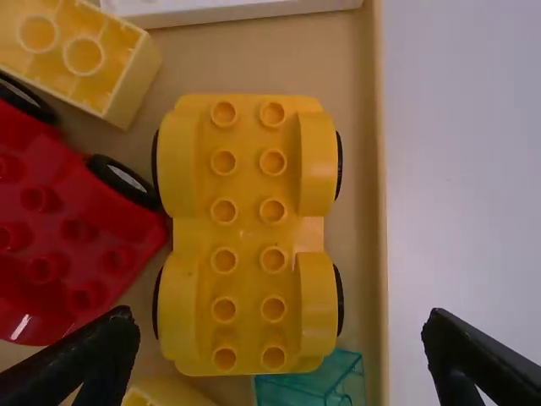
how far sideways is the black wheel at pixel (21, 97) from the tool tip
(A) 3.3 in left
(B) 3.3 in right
A
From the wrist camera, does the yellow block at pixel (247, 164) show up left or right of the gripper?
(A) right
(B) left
B
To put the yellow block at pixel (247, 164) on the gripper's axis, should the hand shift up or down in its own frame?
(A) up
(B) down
A
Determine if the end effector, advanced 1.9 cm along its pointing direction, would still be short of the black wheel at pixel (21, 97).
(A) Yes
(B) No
A
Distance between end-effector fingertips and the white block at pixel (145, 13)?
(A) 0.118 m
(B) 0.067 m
A
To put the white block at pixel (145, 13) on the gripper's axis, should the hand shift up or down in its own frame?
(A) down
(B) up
B
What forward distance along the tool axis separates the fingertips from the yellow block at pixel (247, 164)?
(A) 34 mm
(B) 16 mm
A
